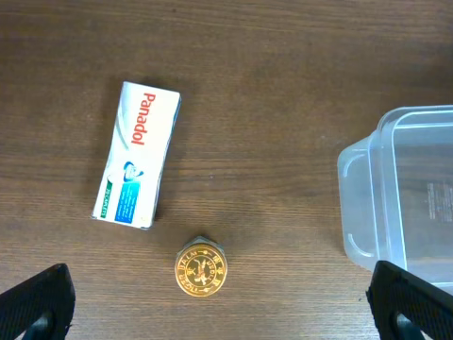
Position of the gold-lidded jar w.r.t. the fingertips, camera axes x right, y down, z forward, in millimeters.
(-16, 37, 134)

